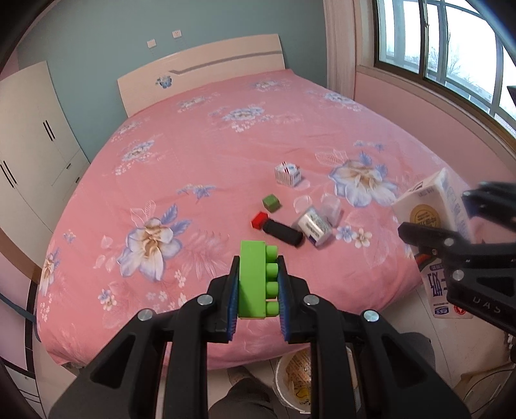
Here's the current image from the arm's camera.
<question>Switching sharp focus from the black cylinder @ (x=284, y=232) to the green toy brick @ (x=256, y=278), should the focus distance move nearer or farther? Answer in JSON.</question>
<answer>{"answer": "nearer"}</answer>
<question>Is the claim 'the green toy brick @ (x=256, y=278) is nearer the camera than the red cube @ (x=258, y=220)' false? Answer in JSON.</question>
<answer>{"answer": "no"}</answer>
